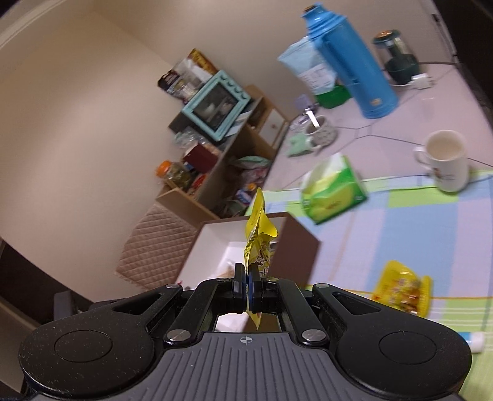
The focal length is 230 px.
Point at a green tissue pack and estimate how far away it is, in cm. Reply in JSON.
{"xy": [331, 188], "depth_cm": 45.2}
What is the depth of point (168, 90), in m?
1.436
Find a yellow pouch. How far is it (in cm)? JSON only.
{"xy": [399, 288], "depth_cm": 28.2}
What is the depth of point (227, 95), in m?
1.379
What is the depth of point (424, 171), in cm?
36.1
